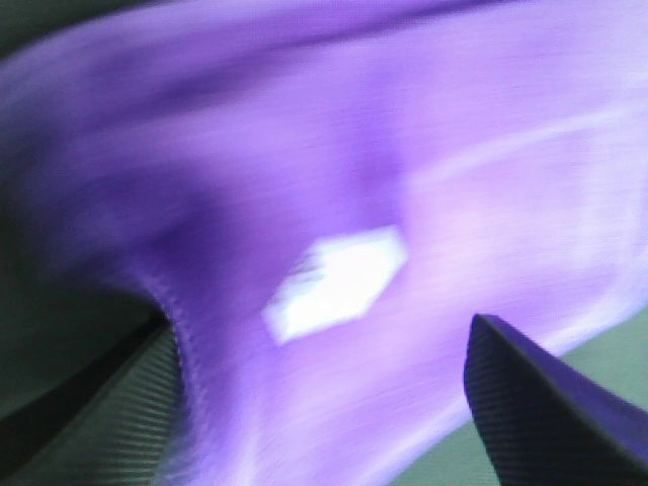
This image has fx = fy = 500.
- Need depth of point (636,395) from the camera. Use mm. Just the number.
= 325
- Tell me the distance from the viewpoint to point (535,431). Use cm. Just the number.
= 8.8
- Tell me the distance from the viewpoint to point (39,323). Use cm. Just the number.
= 9.5
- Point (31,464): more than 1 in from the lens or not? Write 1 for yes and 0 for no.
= 1
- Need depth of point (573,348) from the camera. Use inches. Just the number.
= 9.5
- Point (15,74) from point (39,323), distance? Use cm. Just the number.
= 4.5
